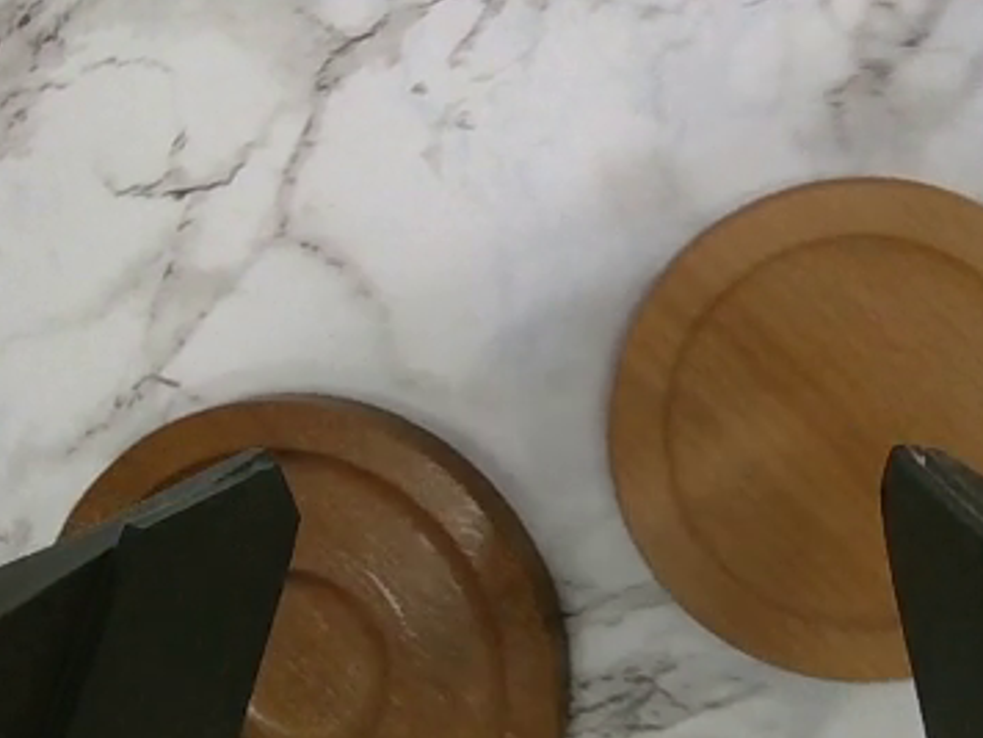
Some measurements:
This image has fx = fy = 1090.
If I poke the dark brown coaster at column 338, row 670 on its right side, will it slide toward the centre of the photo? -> No
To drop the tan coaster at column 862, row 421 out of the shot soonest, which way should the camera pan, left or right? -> Left
